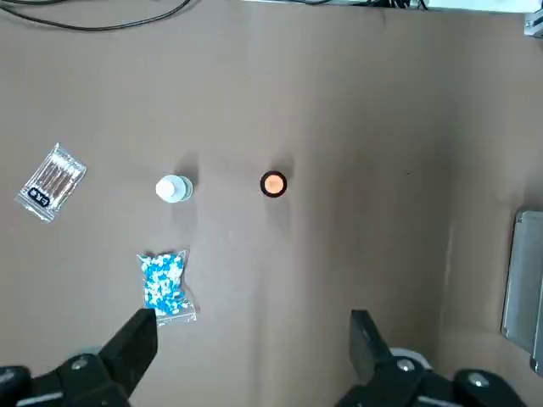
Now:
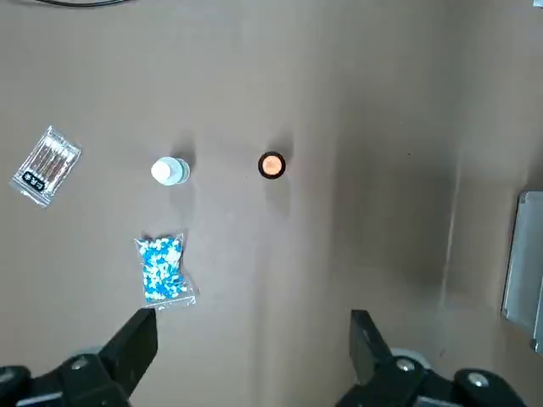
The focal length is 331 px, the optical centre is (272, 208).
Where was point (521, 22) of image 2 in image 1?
[513, 49]
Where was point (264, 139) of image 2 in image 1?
[266, 158]
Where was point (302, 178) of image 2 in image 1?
[303, 196]
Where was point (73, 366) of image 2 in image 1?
on the gripper
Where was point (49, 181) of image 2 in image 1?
[54, 196]
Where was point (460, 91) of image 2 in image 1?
[456, 113]
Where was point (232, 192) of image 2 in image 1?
[234, 210]
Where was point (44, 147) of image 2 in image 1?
[50, 163]
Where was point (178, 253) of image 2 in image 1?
[180, 270]
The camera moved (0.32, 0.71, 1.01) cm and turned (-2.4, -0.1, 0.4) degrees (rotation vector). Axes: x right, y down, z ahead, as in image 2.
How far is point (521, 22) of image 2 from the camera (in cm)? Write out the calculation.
In image 1: (513, 49)
Lens distortion: small
Corrected for the turn = (513, 49) rotated by (2.4, 0.1, -0.4) degrees = (518, 30)
Disparity in y = 30 - 22 = 8 px, too small to triangulate
Estimated depth ≈ 58.0 cm
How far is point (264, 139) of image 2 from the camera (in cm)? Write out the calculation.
In image 1: (266, 158)
Lens distortion: small
Corrected for the turn = (266, 158) rotated by (2.4, 0.1, -0.4) degrees = (266, 144)
Disparity in y = 144 - 139 = 5 px, too small to triangulate
Estimated depth ≈ 59.0 cm
